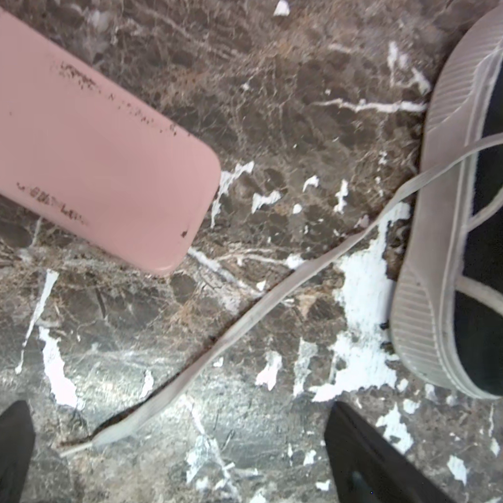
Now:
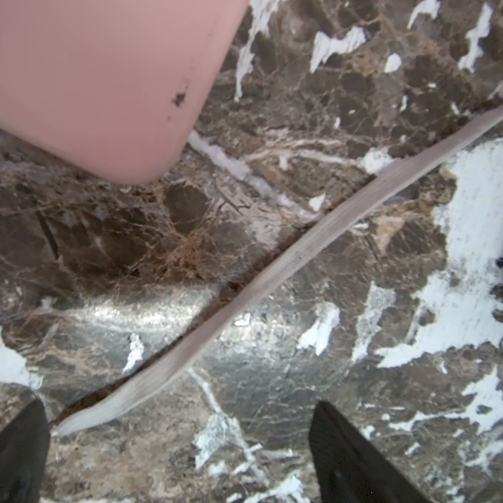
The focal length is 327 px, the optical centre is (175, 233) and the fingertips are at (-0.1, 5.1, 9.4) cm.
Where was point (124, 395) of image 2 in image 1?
[139, 415]
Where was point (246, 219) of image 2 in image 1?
[219, 295]
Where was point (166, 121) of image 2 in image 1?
[177, 244]
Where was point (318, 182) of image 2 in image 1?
[260, 273]
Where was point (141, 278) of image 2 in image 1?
[154, 332]
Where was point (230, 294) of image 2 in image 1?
[210, 343]
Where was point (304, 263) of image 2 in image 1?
[255, 323]
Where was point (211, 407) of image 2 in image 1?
[198, 429]
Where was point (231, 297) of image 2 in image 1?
[210, 346]
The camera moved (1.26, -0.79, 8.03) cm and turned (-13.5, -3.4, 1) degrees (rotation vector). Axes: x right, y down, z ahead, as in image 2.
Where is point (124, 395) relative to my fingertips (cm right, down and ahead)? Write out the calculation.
Match in image 1: (139, 415)
Lens distortion: small
With the camera's turn undone = (139, 415) rotated by (13.5, 3.4, -1) degrees = (163, 324)
Disparity in y = 324 - 395 = -71 px
Pixels from centre = 324 - 233 = 91 px
Depth = (focal length * move down - pixels from centre * move ahead) / disparity = (327 * (-0.79) - 91 * 8.03) / (-71) = (-258.33 - 730.73) / (-71) = -989.06 / (-71) = 13.9 cm
Right of the camera ≈ -2.2 cm
Down from the camera ≈ 6.4 cm
Offset = (right, down, depth) - fingertips = (-2.2, 6.4, 13.9) - (-0.1, 5.1, 9.4) = (-2.1, 1.3, 4.5) cm
If I closed now, would that point be between the fingertips? no
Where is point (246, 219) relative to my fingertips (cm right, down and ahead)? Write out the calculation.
Match in image 1: (219, 295)
Lens distortion: small
With the camera's turn undone = (219, 295) rotated by (13.5, 3.4, -1) degrees = (239, 216)
Disparity in x = 239 - 246 = -7 px, too small to triangulate
Estimated depth ≈ 12.3 cm
Right of the camera = (x - centre x) * depth / focal length = (246 - 175) * 12.3 / 327 = 2.7 cm
Down from the camera = (y - centre y) * depth / focal length = (219 - 233) * 12.3 / 327 = -0.5 cm
Offset = (right, down, depth) - fingertips = (2.7, -0.5, 12.3) - (-0.1, 5.1, 9.4) = (2.8, -5.6, 2.9) cm
If I closed now, would that point be between the fingertips? no
